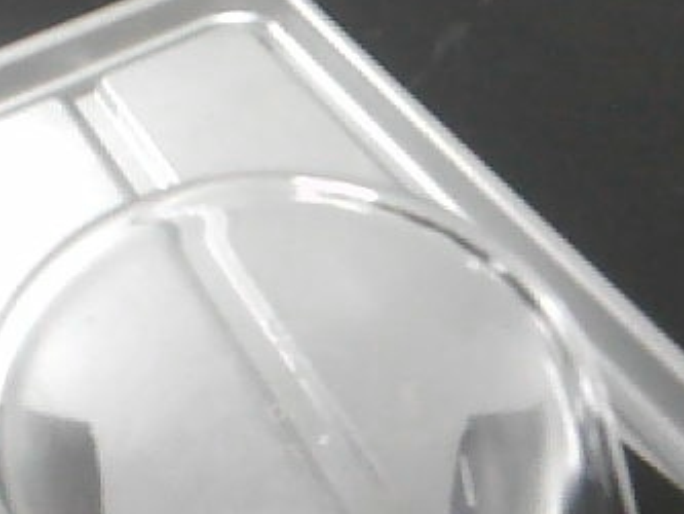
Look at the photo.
1. Depth of the spot at pixel column 305, row 116 from the viewer?
20.0 cm
2. Estimate the distance from the camera to the spot at pixel column 70, row 188.
18.9 cm
3. camera to the spot at pixel column 226, row 208 distance pls
15.2 cm
4. Distance of the spot at pixel column 15, row 288 from the lens?
16.8 cm
5. Depth-wise, the spot at pixel column 140, row 177 or the spot at pixel column 323, row 200: which comes first?
the spot at pixel column 323, row 200
6. Using depth, how far is the spot at pixel column 15, row 288 from the spot at pixel column 140, row 177?
3.5 cm
7. So how far away from us is the spot at pixel column 598, row 280 in this picture?
17.4 cm
8. In three-dimensional space, how far apart are the spot at pixel column 598, row 280 and the spot at pixel column 323, row 200?
7.2 cm
